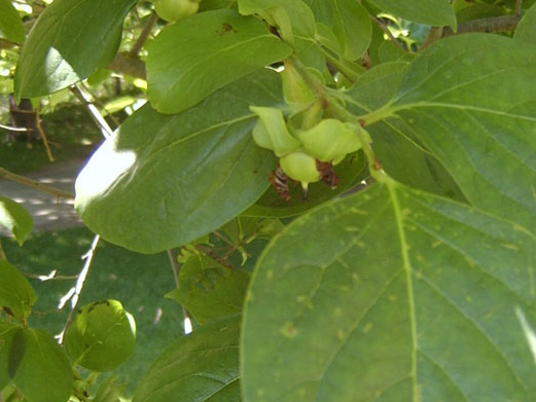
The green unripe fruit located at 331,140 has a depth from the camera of 0.442 m.
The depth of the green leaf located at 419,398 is 0.376 m.
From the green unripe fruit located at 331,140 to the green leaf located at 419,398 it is 0.102 m.
